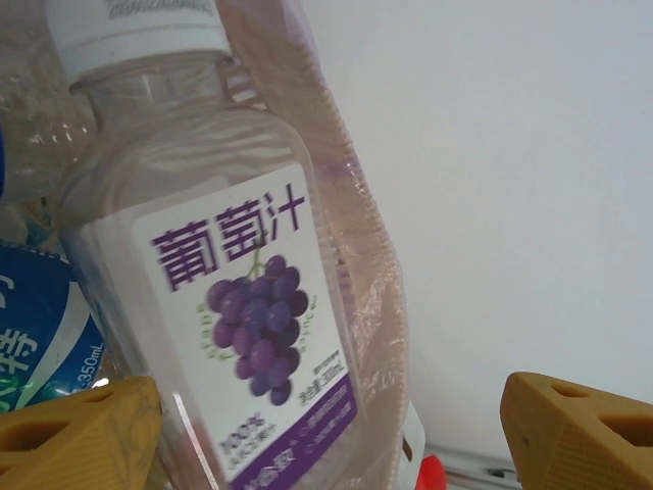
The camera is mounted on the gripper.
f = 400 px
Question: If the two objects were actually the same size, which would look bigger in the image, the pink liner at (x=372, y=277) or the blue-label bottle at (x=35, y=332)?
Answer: the blue-label bottle

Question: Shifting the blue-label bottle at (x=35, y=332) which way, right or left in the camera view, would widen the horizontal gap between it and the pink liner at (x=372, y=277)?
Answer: left

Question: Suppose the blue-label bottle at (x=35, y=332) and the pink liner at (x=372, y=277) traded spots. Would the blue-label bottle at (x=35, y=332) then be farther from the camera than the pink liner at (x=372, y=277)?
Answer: yes

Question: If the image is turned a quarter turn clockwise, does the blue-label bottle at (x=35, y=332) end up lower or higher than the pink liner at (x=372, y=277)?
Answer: higher

